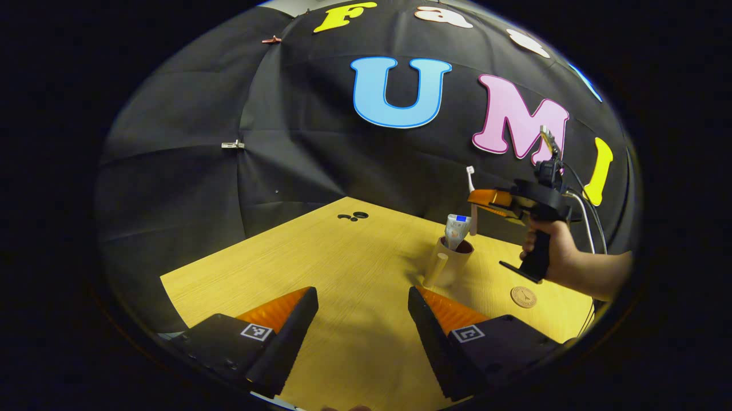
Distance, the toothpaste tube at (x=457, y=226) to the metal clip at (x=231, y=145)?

30 inches

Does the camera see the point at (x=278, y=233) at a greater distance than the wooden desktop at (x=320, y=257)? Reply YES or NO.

YES

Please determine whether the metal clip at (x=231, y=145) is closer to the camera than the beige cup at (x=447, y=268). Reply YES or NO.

NO

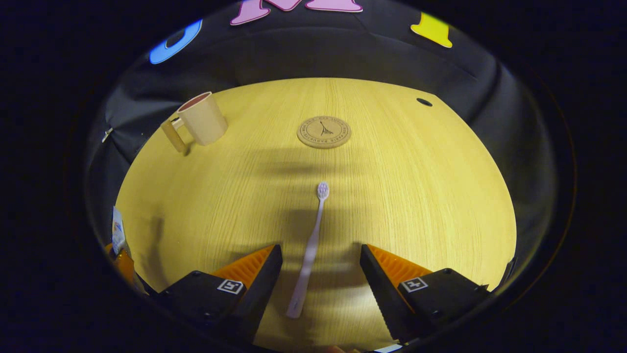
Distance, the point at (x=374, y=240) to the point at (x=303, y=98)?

14 inches

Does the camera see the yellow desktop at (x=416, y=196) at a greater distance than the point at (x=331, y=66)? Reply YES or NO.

NO

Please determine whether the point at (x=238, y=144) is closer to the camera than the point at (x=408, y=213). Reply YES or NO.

NO

